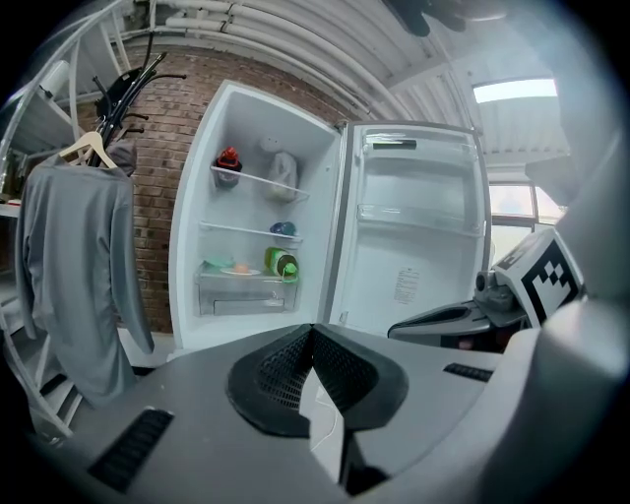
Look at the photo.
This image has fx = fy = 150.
[INFO] 3D dist the spot at x=428, y=204 to the spot at x=386, y=316: 35.1 centimetres
[INFO] estimated depth of the fridge at x=196, y=197: 33.9 centimetres
[INFO] the spot at x=412, y=217 depth (from camera): 37.2 centimetres
